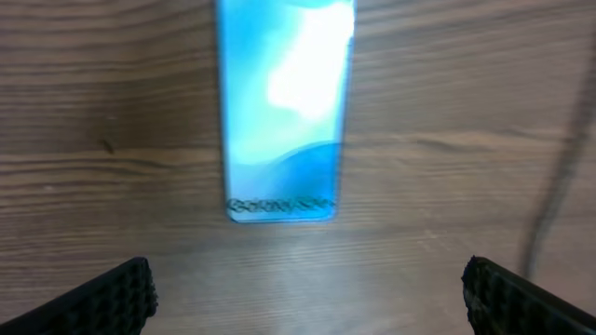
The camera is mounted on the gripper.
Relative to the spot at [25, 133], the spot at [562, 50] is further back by 3.3 cm.
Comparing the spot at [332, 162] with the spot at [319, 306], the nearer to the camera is the spot at [332, 162].
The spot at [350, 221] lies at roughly 22.9 cm from the camera.
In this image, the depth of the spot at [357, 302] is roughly 25.5 cm.
